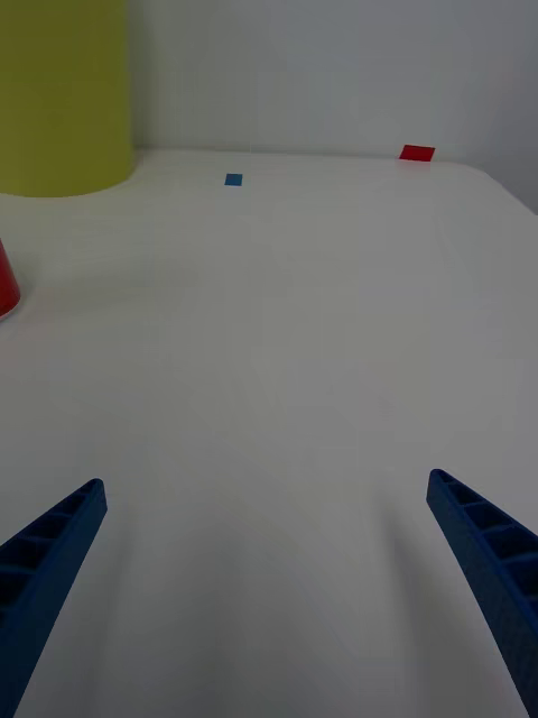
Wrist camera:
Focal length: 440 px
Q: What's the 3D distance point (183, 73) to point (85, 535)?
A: 0.555 m.
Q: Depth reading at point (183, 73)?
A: 0.517 m.
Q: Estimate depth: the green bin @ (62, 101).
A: 0.385 m.
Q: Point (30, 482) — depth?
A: 0.196 m.
